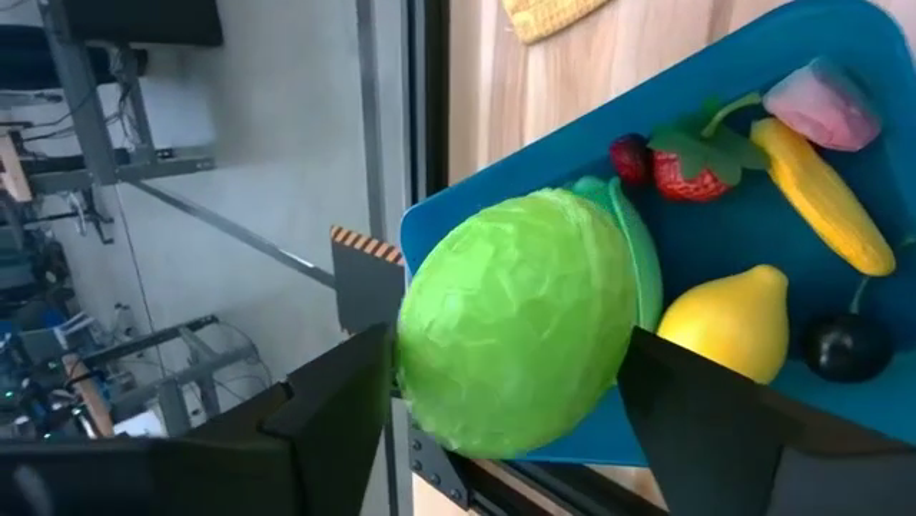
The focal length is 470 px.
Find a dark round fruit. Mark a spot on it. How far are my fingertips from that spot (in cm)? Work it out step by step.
Where the fingertips would meet: at (505, 344), depth ≈ 11.0 cm
Dark round fruit: at (845, 346), depth ≈ 15.2 cm
Ahead = object depth - fingertip depth = 15.2 - 11.0 = 4.2 cm
Right of the fingertips ≈ 11.7 cm
Down from the fingertips ≈ 0.8 cm
Total distance = √(ahead² + right² + down²) = √(4.2² + 11.7² + 0.8²) = 12.5 cm
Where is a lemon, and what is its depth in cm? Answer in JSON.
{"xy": [727, 328], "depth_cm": 15.6}
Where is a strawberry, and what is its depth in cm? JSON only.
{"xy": [687, 164], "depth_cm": 16.5}
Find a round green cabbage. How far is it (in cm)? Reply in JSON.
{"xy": [517, 341], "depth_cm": 8.2}
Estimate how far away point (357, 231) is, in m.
1.940
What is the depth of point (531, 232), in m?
0.086
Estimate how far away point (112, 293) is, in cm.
420.0
